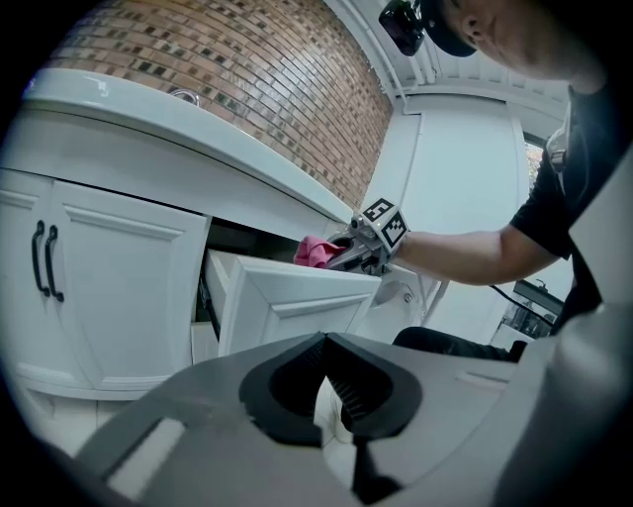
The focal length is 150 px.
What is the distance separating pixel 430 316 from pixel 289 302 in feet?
2.320

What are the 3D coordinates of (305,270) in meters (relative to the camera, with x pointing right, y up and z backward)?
(-0.013, -0.014, -0.137)

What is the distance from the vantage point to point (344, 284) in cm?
19.1

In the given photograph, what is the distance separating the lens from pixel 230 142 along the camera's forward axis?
0.567 feet

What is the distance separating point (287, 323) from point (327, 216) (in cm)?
33.3

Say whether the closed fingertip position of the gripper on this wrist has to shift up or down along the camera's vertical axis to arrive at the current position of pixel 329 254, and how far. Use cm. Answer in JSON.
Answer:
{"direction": "up", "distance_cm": 5.4}

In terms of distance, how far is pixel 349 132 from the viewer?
0.940 m

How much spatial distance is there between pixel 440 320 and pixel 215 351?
121.4cm

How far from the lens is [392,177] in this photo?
1189 mm

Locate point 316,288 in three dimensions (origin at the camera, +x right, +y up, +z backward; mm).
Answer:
(-2, -35, -152)

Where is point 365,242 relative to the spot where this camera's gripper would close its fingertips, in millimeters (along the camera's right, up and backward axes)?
(79, 78, -164)

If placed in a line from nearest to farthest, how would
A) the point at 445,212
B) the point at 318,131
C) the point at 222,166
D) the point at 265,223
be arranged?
the point at 222,166, the point at 265,223, the point at 318,131, the point at 445,212

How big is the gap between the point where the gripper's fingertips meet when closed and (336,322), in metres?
0.143

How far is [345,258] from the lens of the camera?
265mm

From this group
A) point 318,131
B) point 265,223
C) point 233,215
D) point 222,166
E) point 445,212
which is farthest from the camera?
point 445,212

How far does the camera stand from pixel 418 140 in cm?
104.4

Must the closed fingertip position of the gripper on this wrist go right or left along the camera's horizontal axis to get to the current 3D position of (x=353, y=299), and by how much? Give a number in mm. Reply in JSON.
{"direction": "right", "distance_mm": 47}

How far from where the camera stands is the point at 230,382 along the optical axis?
0.042 m

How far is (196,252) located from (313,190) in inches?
10.44

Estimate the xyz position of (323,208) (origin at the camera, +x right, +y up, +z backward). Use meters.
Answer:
(0.011, 0.117, -0.362)

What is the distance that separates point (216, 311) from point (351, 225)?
0.959ft

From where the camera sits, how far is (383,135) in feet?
4.049

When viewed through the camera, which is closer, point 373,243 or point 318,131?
point 373,243

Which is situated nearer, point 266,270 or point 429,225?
point 266,270

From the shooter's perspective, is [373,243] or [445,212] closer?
[373,243]

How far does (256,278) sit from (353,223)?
9.84 inches

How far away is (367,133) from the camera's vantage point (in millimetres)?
1071
